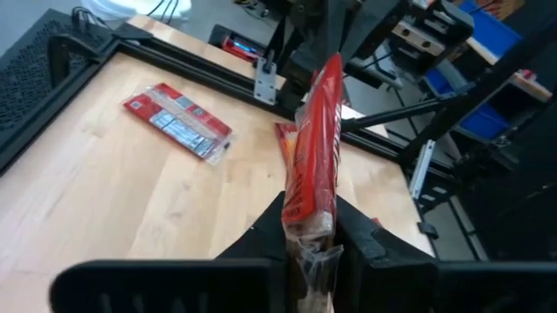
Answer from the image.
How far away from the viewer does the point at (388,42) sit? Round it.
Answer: Somewhere near 23cm.
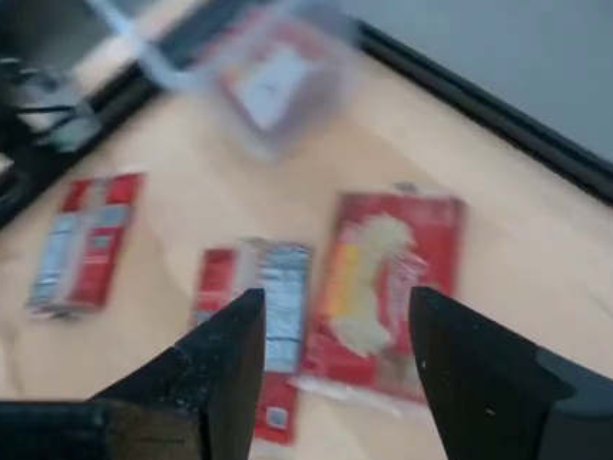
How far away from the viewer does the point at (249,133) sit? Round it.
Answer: Somewhere near 42cm.
